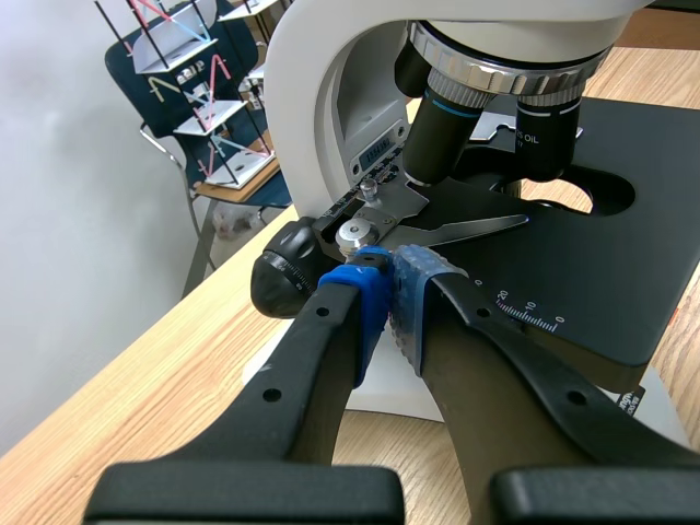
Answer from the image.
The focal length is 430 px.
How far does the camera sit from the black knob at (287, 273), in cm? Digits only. 24.6
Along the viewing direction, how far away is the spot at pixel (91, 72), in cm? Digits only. 110.9
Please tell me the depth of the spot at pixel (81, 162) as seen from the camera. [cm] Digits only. 111.1
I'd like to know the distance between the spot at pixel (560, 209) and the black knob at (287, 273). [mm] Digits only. 145
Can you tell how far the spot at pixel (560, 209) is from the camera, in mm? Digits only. 166
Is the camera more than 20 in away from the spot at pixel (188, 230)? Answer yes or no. yes
